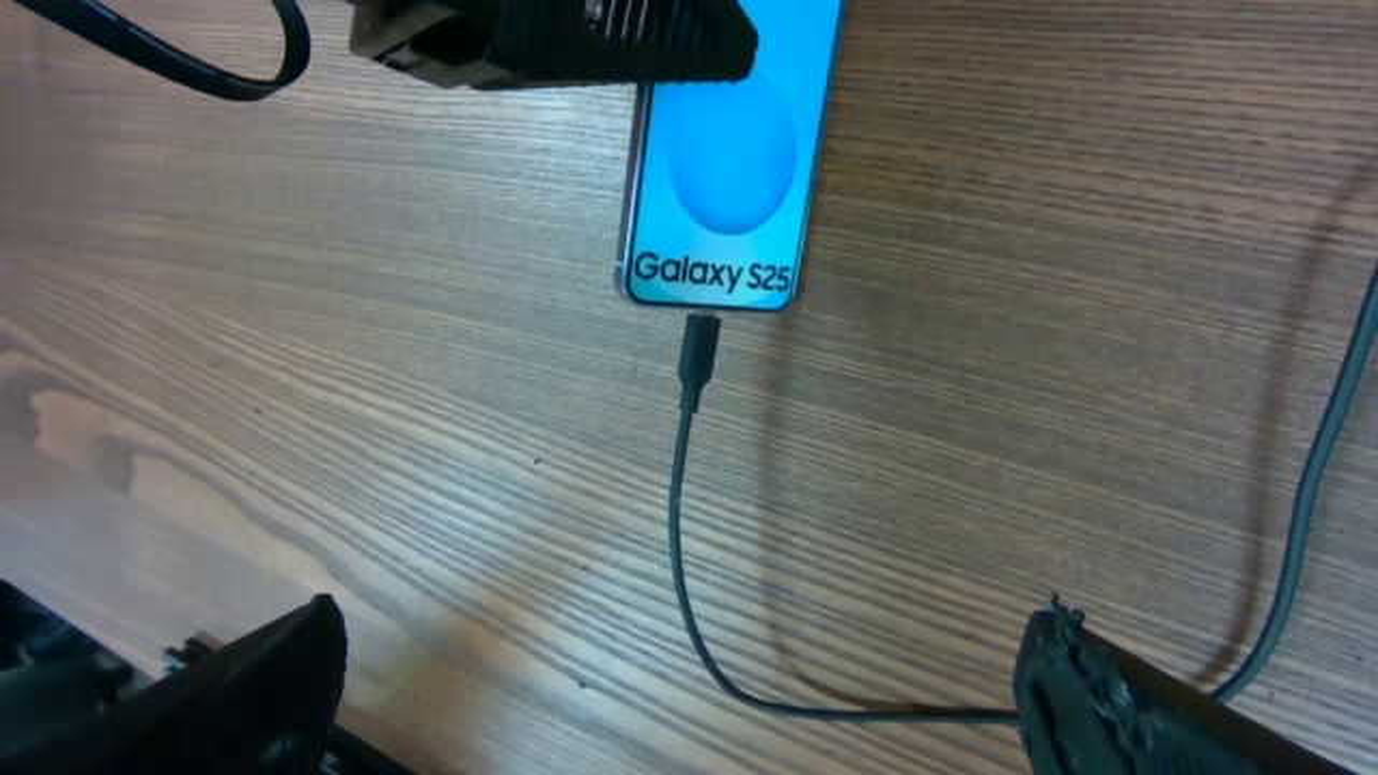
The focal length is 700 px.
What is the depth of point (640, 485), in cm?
30.0
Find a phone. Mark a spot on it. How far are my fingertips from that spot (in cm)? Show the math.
Where the fingertips would meet: pixel (680, 642), depth ≈ 9.5 cm
Phone: pixel (724, 136), depth ≈ 24.5 cm
Ahead = object depth - fingertip depth = 24.5 - 9.5 = 15.0 cm
Right of the fingertips ≈ 1.5 cm
Down from the fingertips ≈ -12.3 cm
Straight-line distance = √(ahead² + right² + down²) = √(15.0² + 1.5² + (-12.3)²) = 19.5 cm
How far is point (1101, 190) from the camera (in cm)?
21.2
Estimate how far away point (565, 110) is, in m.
0.286
